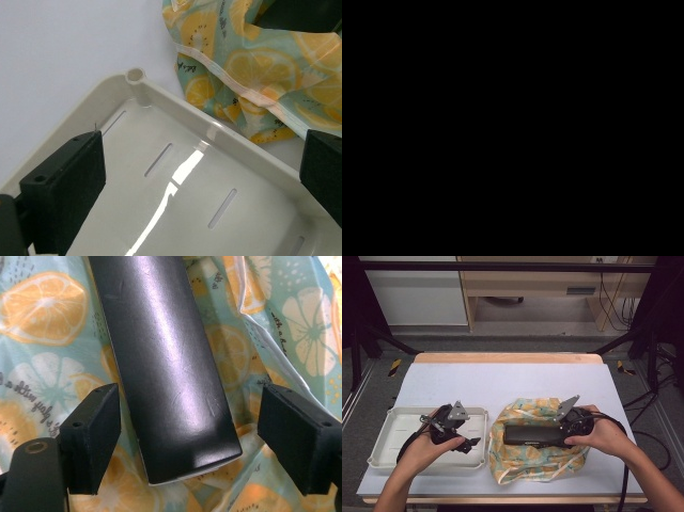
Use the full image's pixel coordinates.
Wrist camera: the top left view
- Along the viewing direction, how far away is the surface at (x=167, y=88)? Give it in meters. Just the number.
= 0.223
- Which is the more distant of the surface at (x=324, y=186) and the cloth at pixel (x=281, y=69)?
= cloth at pixel (x=281, y=69)
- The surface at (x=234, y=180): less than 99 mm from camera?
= no
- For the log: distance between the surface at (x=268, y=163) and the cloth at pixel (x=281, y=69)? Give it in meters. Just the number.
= 0.063
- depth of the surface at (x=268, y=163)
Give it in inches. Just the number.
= 6.0
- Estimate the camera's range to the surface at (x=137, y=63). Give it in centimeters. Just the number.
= 23.8
